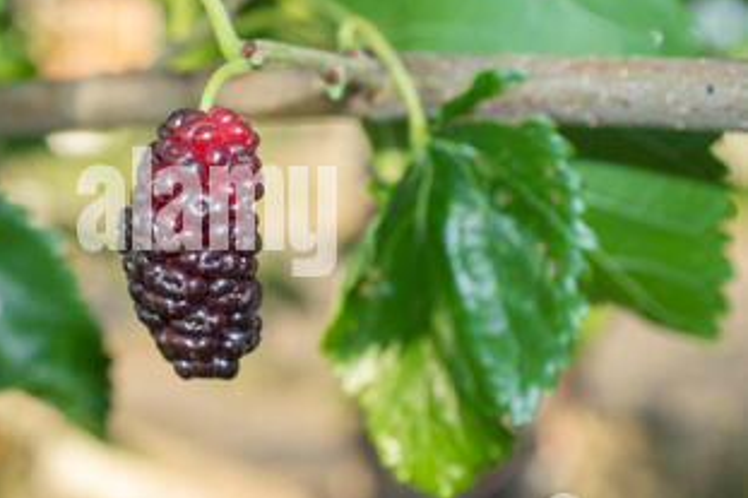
true distance the tree branch near (369, 92) to the ripe mulberry near (198, 241) - 37 millimeters
3D distance between the spot at (703, 212) and the green leaf near (467, 294) - 38 millimeters
the spot at (703, 212) depth from viewpoint - 185 millimeters
foreground pick, the tree branch near (369, 92) vs the ripe mulberry near (198, 241) - the ripe mulberry
the green leaf near (467, 294) depth value - 166 millimeters
